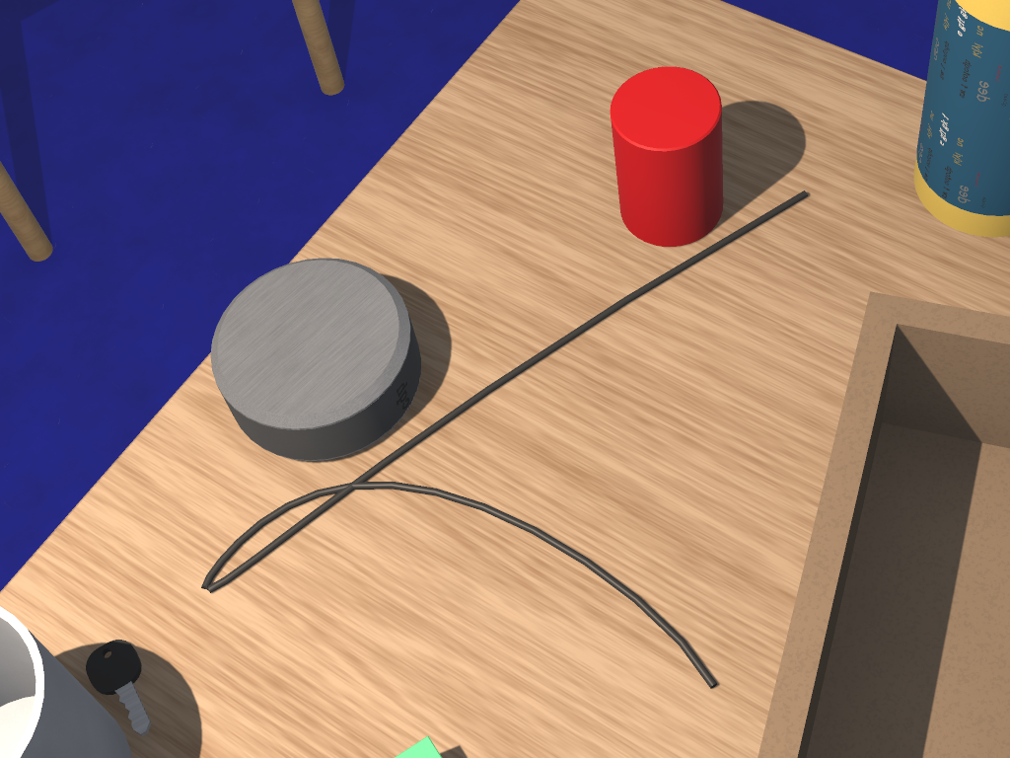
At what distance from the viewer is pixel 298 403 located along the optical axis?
25.19 inches

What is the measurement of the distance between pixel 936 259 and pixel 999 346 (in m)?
0.117

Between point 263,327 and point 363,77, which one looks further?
point 363,77

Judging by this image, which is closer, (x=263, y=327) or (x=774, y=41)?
(x=263, y=327)

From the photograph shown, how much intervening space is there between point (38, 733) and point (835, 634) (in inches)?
11.32

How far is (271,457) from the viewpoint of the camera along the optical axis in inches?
26.35

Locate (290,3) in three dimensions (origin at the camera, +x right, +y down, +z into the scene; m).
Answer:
(-0.259, -0.453, 1.912)

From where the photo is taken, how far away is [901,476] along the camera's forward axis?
624 mm

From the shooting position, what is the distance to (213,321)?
1674 millimetres

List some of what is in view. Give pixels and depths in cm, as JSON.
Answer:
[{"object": "key", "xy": [119, 679], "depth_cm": 62.0}]

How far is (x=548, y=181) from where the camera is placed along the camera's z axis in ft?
2.392

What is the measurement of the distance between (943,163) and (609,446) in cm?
18.3

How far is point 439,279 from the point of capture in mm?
707

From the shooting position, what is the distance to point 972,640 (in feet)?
1.921

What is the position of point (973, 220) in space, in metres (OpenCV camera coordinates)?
(0.200, -0.068, 0.676)

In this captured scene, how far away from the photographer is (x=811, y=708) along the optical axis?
0.525 metres

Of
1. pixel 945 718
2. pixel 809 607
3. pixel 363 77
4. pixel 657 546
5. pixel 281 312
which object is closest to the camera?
pixel 809 607

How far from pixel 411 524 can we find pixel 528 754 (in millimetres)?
109
